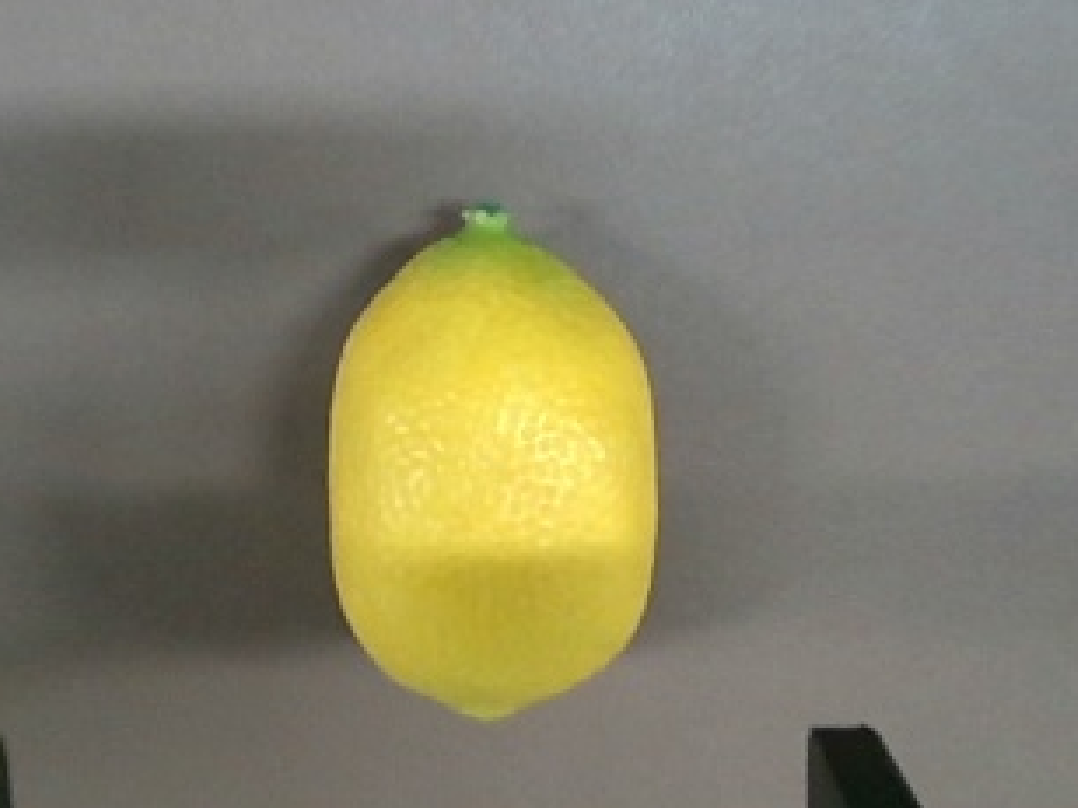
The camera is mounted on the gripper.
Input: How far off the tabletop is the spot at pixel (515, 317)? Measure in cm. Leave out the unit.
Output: 4.2
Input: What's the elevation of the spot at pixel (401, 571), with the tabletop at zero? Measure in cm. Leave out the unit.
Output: 5.6
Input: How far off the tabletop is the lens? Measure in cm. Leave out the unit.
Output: 26.9
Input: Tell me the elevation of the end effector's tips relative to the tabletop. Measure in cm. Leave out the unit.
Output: 11.7
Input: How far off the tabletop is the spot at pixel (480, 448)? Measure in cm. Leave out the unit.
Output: 5.7
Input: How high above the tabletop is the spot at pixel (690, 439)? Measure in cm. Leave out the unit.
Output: 0.0
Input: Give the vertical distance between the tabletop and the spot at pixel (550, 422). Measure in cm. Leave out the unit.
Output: 5.4
